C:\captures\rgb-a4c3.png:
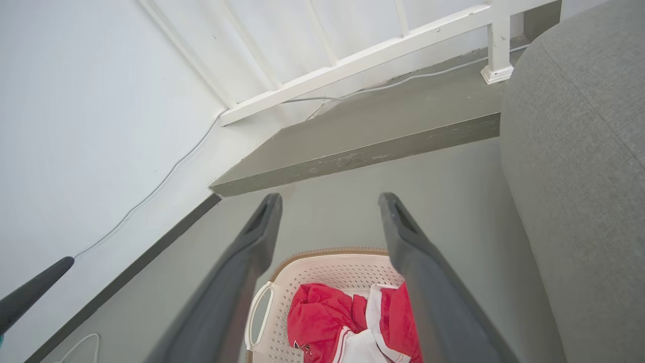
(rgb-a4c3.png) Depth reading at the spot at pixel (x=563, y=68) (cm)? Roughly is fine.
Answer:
Approx. 24 cm.
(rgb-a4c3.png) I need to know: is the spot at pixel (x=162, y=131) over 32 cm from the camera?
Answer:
Yes.
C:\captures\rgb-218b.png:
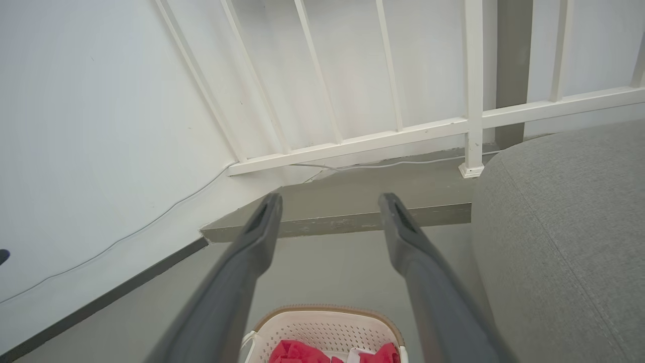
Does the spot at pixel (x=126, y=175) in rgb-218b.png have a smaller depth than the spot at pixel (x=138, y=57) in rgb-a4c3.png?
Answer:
No.
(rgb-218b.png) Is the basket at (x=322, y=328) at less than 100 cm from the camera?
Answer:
Yes.
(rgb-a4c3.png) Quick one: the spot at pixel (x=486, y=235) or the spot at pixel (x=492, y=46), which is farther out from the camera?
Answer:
The spot at pixel (x=492, y=46).
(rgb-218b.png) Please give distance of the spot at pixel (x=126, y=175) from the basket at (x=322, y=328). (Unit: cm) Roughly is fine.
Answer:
Approx. 78 cm.
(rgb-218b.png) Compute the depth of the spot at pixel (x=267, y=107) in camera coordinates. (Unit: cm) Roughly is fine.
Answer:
Approx. 79 cm.
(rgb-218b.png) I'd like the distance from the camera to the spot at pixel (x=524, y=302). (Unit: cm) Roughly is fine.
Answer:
Approx. 27 cm.
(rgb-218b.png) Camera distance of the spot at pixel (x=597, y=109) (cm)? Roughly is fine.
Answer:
Approx. 59 cm.
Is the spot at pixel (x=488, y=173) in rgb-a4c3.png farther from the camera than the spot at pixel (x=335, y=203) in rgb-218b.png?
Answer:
No.
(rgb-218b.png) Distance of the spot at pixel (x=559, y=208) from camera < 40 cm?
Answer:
Yes.
